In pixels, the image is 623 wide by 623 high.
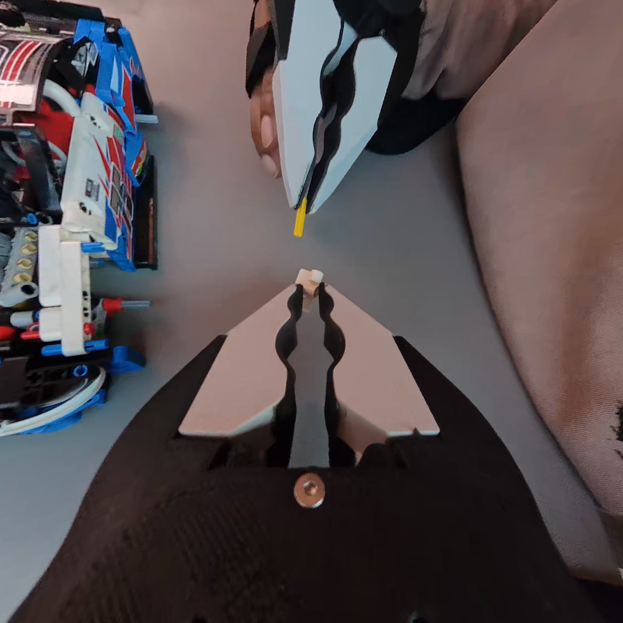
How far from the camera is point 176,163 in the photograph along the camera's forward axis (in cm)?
20.8

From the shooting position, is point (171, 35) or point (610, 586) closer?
point (610, 586)

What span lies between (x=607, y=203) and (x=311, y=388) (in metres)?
0.217

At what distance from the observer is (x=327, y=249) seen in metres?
0.205

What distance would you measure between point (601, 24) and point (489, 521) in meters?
0.308

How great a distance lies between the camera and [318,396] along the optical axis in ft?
0.531

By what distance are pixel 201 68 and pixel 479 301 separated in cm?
34.0

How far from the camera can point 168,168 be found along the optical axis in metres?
0.206

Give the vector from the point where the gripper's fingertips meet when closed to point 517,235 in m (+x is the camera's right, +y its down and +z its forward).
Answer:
(0.158, -0.044, 0.048)

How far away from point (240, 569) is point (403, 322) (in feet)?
0.571

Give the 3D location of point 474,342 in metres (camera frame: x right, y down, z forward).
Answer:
(0.123, 0.023, 0.198)

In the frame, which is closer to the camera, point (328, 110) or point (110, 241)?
point (110, 241)

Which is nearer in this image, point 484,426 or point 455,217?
point 484,426

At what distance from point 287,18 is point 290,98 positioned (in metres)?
0.031

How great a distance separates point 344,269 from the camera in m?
0.201

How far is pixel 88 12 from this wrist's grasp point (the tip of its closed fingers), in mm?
244

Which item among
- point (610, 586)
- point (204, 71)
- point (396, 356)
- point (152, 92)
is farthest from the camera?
point (204, 71)

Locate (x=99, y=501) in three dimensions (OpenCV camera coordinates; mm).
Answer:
(-42, 37, 52)

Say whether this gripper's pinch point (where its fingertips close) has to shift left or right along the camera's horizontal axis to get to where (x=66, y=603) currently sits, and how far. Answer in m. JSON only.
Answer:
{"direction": "left", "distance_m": 0.036}

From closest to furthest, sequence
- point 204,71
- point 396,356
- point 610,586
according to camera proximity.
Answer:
point 396,356, point 610,586, point 204,71

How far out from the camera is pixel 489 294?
21.3 centimetres

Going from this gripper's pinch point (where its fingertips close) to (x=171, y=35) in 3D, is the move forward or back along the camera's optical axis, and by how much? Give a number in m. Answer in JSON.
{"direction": "forward", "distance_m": 0.115}

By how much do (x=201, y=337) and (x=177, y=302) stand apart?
28 millimetres

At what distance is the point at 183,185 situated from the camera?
0.663 feet

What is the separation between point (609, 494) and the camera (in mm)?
154

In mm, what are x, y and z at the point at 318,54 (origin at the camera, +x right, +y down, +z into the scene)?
(3, -128, 130)

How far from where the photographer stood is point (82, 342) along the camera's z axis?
119 millimetres
